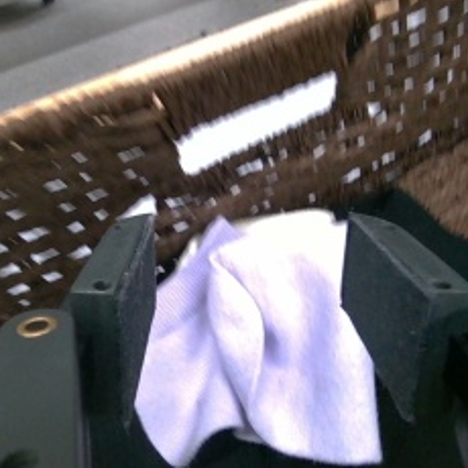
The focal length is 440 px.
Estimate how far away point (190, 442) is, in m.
0.15
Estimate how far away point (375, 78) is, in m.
0.19
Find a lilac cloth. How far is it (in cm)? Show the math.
Position in the image: (259, 369)
Edges: (256, 236), (258, 440)
Apparent size = sqrt((258 - 256)^2 + (440 - 236)^2) = 204 px
Physical size: about 7.6 cm
Depth = focal length * physical size / apparent size = 440 * 7.6 / 204 = 16.4 cm
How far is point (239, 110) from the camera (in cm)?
16.8
